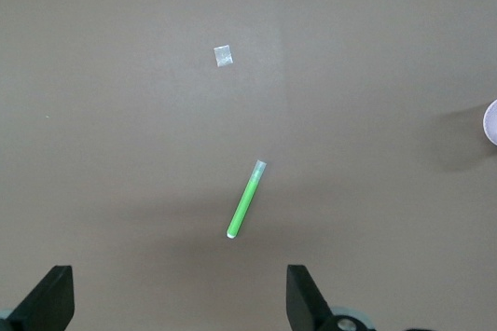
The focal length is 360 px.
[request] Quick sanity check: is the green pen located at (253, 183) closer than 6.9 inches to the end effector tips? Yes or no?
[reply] No.
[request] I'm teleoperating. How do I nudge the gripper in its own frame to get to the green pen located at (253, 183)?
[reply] Right 3.5 inches / down 1.9 inches / forward 16.0 inches.
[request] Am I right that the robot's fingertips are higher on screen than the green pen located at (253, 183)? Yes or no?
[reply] No.
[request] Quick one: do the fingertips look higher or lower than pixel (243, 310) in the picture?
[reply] Higher.
